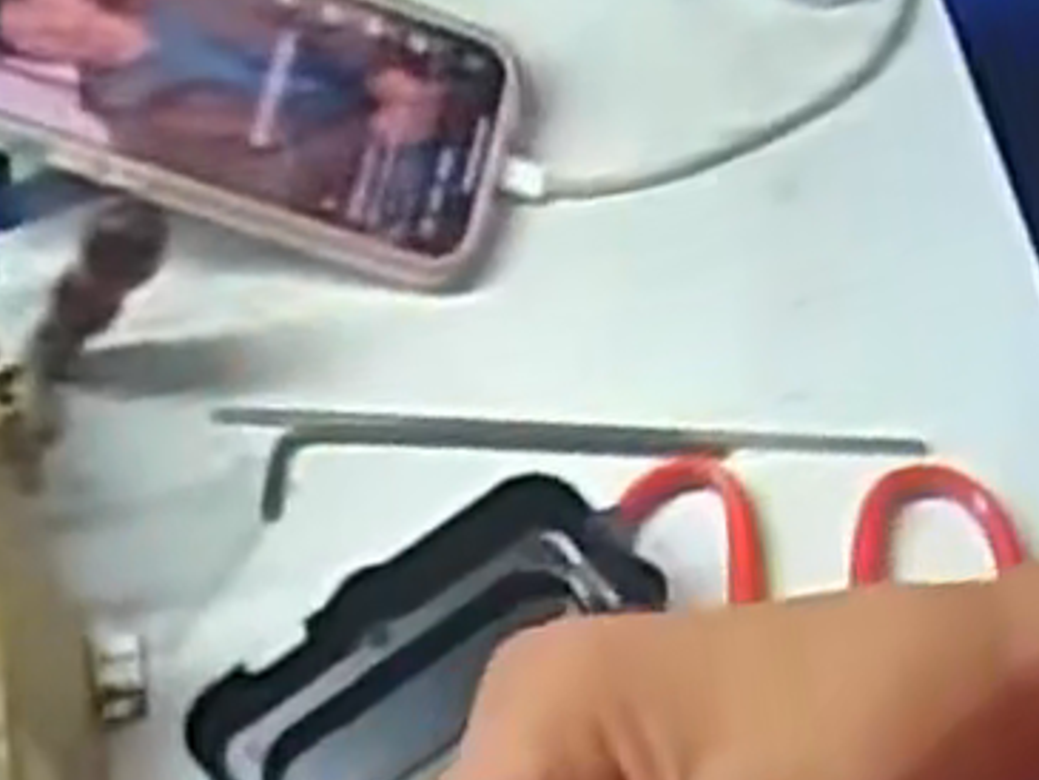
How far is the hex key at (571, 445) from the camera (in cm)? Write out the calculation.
Edges: (267, 459), (925, 459)
True size: about 16.4 cm
Size in pixels = 925 - 267 = 658 px
Focal length: about 2000 px
Depth = focal length * true size / size in pixels = 2000 * 16.4 / 658 = 49.8 cm
